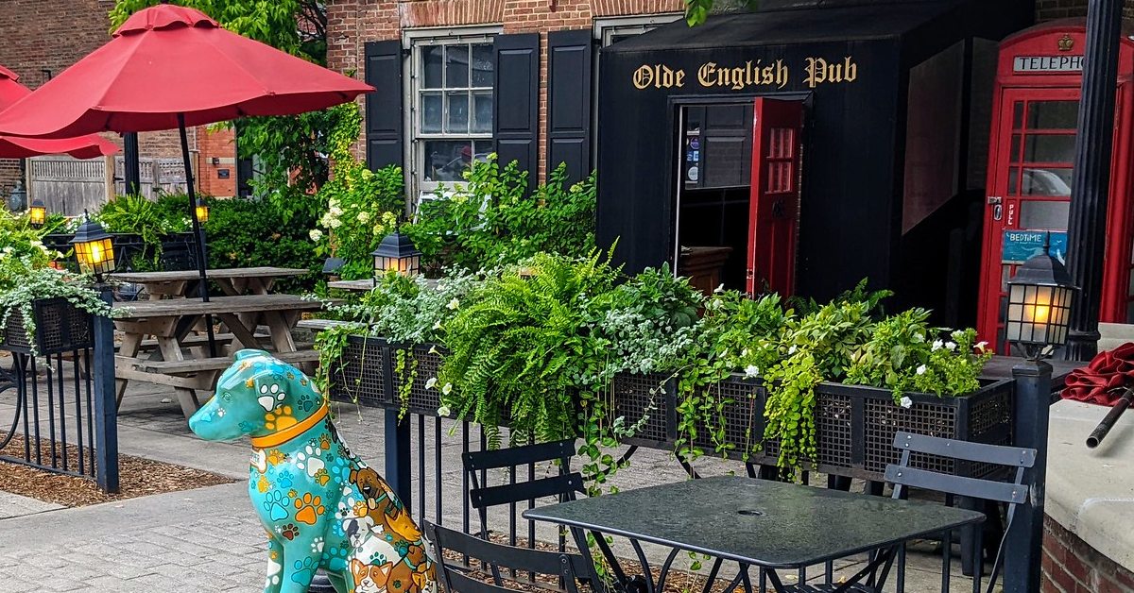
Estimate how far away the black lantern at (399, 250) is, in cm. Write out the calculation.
Endpoints: (372, 253), (421, 253)
True size ≈ 28.7 cm
Size in the image = 421 - 372 = 49 px
Focal length ≈ 1240 px
Depth = focal length · true size / size in the image = 1240 · 28.7 / 49 = 726.3 cm
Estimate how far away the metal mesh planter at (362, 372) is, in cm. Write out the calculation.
Endpoints: (362, 336), (362, 405)
True size ≈ 30.4 cm
Size in the image = 405 - 336 = 69 px
Depth = focal length · true size / size in the image = 1240 · 30.4 / 69 = 546.3 cm
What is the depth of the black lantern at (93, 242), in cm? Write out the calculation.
Endpoints: (85, 216), (102, 274)
True size ≈ 40.1 cm
Size in the image = √((102 - 85)² + (274 - 216)²) = 60 px
Depth = focal length · true size / size in the image = 1240 · 40.1 / 60 = 828.7 cm
